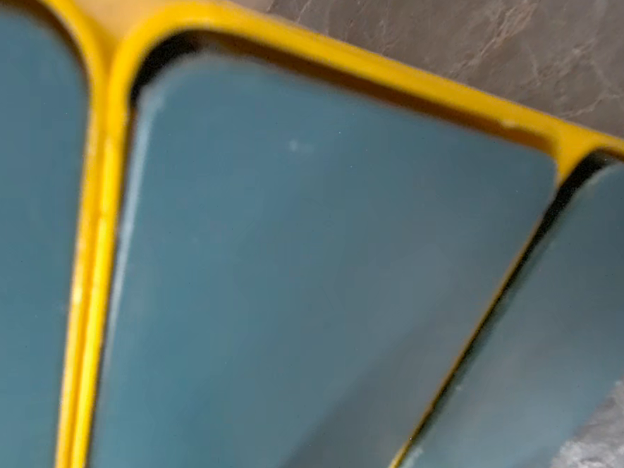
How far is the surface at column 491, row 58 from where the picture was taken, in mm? 190
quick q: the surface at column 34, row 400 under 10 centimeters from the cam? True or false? true
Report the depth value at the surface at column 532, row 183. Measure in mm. 81
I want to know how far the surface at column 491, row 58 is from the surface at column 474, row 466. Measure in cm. 13.3
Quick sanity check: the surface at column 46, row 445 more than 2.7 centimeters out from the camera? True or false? true
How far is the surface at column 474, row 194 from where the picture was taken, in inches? 3.0
